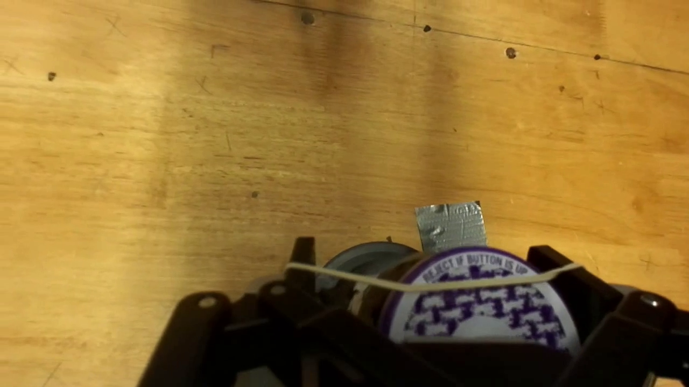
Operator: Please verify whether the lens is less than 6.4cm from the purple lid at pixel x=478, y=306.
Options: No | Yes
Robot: No
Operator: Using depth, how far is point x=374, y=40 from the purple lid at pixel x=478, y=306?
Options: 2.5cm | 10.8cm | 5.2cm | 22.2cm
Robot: 22.2cm
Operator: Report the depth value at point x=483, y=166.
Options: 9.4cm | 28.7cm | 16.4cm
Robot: 28.7cm
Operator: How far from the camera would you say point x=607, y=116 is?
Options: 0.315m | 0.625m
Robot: 0.315m
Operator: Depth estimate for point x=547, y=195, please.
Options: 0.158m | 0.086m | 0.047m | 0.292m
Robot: 0.292m
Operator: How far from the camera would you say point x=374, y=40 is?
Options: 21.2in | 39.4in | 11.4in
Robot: 11.4in
